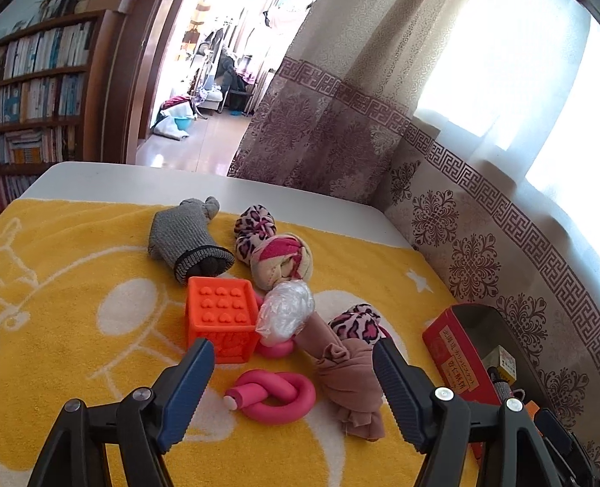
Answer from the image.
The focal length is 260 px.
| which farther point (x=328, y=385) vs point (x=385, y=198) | point (x=385, y=198) |
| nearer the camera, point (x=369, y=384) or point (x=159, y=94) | point (x=369, y=384) |
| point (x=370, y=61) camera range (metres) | 0.471 |
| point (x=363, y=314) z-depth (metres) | 0.253 |
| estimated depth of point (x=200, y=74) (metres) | 2.864 |
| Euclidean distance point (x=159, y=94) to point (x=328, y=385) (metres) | 2.978 |
